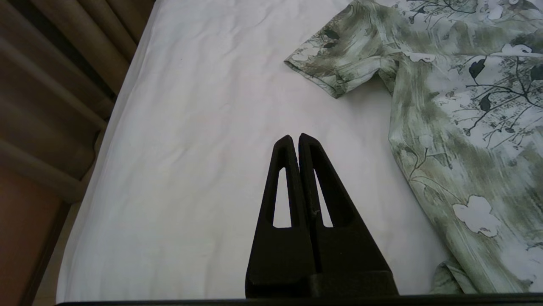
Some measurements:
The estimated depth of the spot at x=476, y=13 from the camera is thirty-nine centimetres.
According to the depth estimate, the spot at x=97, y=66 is one hundred thirty-five centimetres from the camera.
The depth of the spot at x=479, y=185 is twenty-seven centimetres.
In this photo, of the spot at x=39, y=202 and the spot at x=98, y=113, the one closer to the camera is the spot at x=39, y=202.
